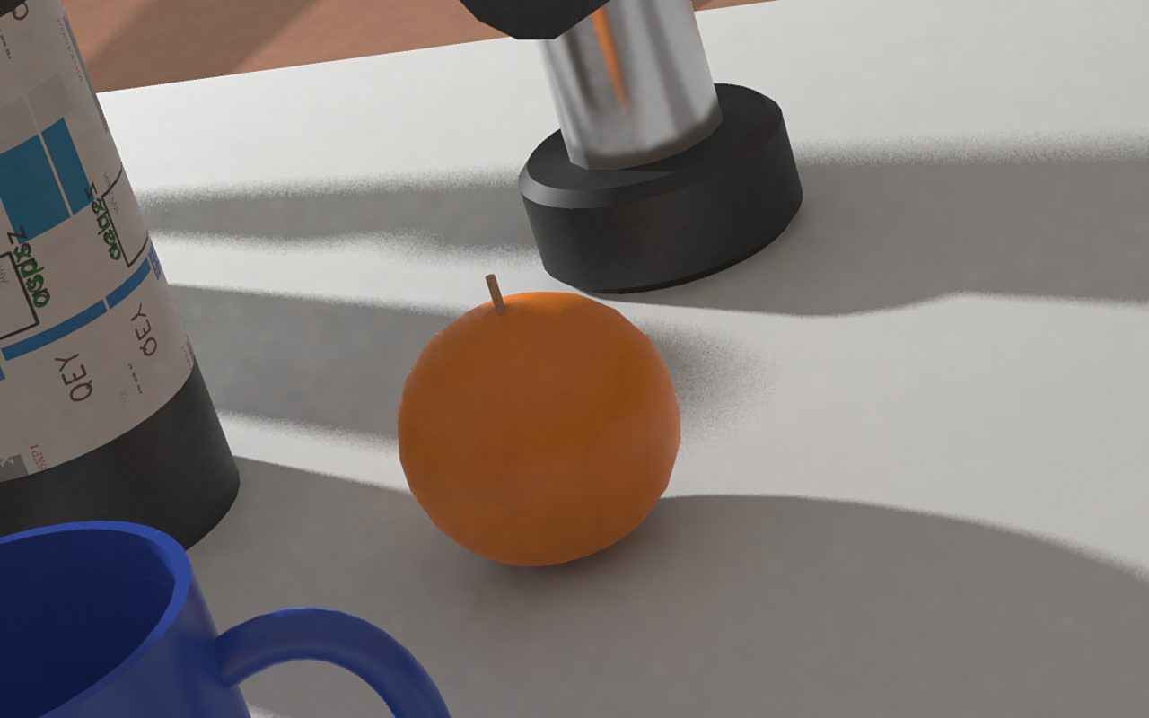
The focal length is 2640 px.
Prompt: Is the gap between the camera and point (229, 620) smaller than 60 inches? Reply YES or NO.
Response: YES.

Prompt: Estimate the distance from the camera to point (618, 139). Roughly is fine.
Response: 31 inches.

Prompt: How far does point (34, 398) lie from the point of view of this shot? Roughly is fine.
Response: 27 inches.

Prompt: Length of the straight line joining point (683, 188) and point (618, 139)? Roughly is fine.
Response: 1 inch.

Prompt: Report the depth value at point (356, 538). Roughly is fine.
Response: 28 inches.

